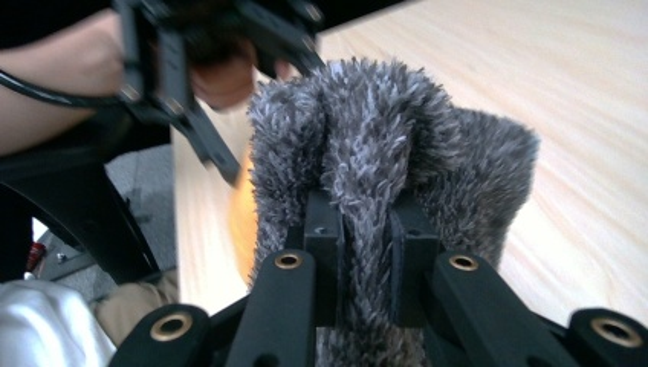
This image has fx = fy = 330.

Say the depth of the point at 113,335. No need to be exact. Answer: around 31 cm
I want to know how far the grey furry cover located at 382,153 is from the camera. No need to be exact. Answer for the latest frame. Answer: around 8 cm
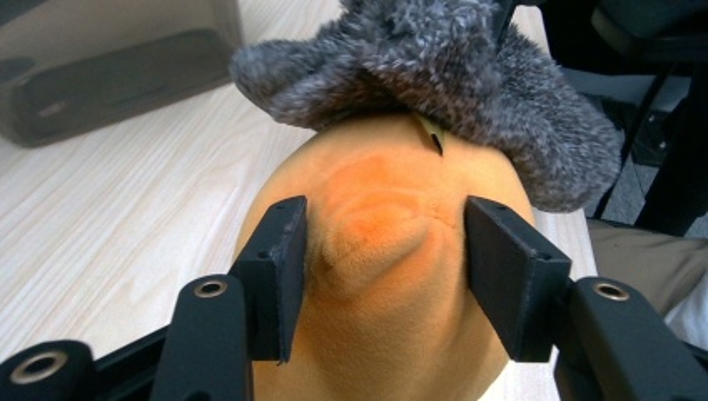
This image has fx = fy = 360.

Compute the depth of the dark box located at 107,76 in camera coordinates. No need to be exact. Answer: around 27 cm
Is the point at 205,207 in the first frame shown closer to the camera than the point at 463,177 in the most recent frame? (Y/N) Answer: N
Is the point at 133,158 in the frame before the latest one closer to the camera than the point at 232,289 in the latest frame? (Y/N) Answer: N
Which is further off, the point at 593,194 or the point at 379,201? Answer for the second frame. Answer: the point at 593,194
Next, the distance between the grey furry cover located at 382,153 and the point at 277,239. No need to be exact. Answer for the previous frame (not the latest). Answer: around 4 cm
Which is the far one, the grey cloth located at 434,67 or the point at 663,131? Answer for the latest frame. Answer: the point at 663,131
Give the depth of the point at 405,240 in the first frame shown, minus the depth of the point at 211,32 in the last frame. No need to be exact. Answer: -22 cm
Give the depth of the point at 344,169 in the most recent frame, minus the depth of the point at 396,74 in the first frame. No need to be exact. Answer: 2 cm
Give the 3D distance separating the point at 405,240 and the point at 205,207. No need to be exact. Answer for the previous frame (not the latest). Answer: around 27 cm
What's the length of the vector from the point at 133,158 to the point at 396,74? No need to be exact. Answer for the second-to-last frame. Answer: around 189 cm
